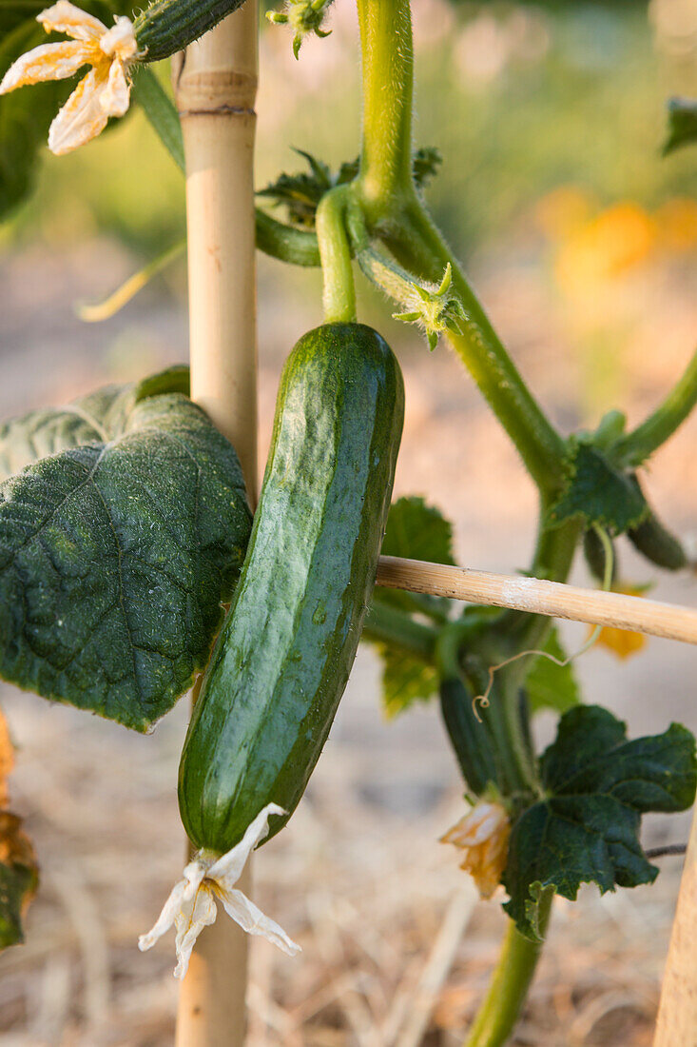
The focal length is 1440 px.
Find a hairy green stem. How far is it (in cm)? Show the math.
Pixel: (480, 347)
Edges: (405, 213), (558, 483)
Size in the image = √((558 − 405)² + (483 − 213)²) = 310 px
True size ≈ 8.6 cm
Distance from the camera = focal length × true size ÷ size in the image = 1440 × 8.6 ÷ 310 = 39.9 cm
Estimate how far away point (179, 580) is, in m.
0.34
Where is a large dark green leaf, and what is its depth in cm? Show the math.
Pixel: (595, 810)
Edges: (512, 915), (673, 724)
Size in the image = √((673 − 512)² + (915 − 724)²) = 250 px
True size ≈ 6.9 cm
Distance from the camera = focal length × true size ÷ size in the image = 1440 × 6.9 ÷ 250 = 39.7 cm
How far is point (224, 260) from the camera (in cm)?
38.4
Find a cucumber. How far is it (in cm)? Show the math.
Pixel: (297, 587)
Edges: (225, 851), (367, 327)
Size in the image = √((367 − 225)² + (851 − 327)²) = 543 px
True size ≈ 12.7 cm
Distance from the camera = focal length × true size ÷ size in the image = 1440 × 12.7 ÷ 543 = 33.7 cm
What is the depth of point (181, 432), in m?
0.38
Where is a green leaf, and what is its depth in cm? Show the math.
Pixel: (323, 179)
Edges: (257, 194), (440, 158)
Size in the image = √((440 − 257)² + (194 − 158)²) = 187 px
True size ≈ 5.3 cm
Distance from the camera = focal length × true size ÷ size in the image = 1440 × 5.3 ÷ 187 = 40.8 cm
